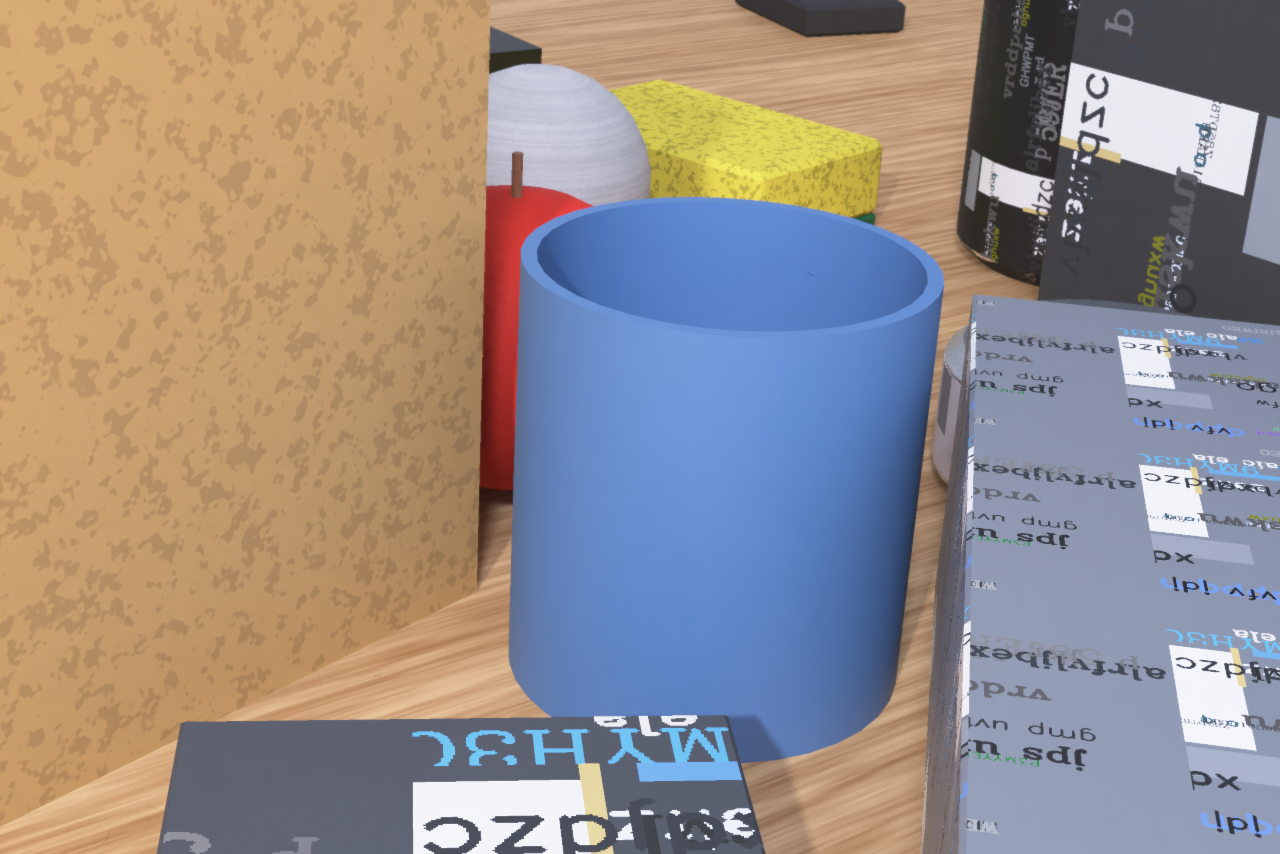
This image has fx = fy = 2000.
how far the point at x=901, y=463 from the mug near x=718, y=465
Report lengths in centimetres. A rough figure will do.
Approximately 4 cm.

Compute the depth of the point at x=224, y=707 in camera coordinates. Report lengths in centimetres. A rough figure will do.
Approximately 38 cm.

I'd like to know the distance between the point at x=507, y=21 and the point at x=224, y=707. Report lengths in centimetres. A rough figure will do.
Approximately 61 cm.

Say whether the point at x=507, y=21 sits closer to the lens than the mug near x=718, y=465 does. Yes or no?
No.

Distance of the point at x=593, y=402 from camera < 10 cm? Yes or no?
No.

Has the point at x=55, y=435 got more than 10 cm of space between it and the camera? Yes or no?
Yes.

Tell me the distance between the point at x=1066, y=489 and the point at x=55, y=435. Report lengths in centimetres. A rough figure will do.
Approximately 16 cm.

